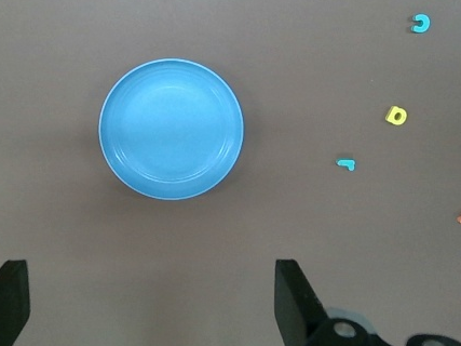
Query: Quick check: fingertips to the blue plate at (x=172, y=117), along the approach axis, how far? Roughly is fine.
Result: Around 0.43 m forward.
